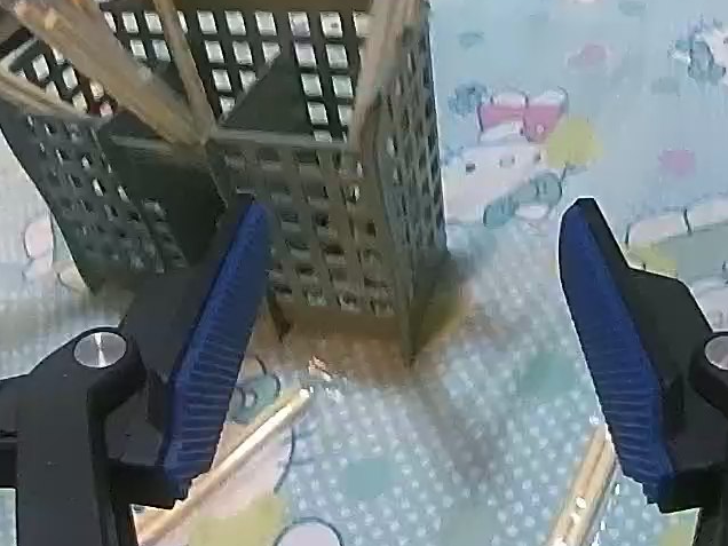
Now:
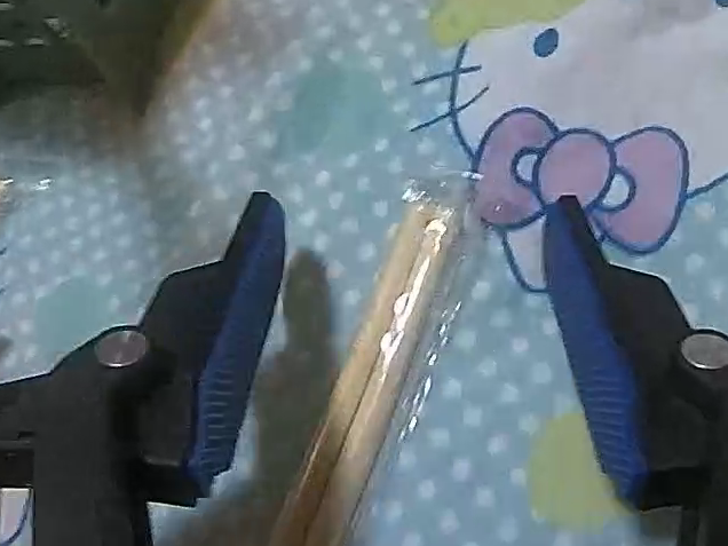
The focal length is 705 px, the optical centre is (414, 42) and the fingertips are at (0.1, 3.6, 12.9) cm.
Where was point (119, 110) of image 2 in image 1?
[395, 358]
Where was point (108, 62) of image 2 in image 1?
[406, 331]
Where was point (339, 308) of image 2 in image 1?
[554, 480]
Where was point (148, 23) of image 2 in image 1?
[420, 309]
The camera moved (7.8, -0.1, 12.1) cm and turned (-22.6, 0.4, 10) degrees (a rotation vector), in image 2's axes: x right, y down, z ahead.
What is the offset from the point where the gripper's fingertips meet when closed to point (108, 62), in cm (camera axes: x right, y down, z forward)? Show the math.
Same point in image 1: (406, 331)
Lens distortion: too large to triangulate
Depth ≈ 15.6 cm
Right of the camera ≈ -7.3 cm
Down from the camera ≈ 0.5 cm
Offset = (right, down, depth) − fingertips = (-7.3, 0.5, 15.6) − (0.1, 3.6, 12.9) = (-7.4, -3.1, 2.7) cm
If I closed now, would that point be between the fingertips? no
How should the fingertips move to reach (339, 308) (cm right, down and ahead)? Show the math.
Same point in image 1: (554, 480)
Lens distortion: too large to triangulate
Depth ≈ 12.2 cm
Right of the camera ≈ -1.4 cm
Down from the camera ≈ 4.9 cm
Offset = (right, down, depth) − fingertips = (-1.4, 4.9, 12.2) − (0.1, 3.6, 12.9) = (-1.5, 1.3, -0.7) cm
If I closed now, would that point be between the fingertips? yes
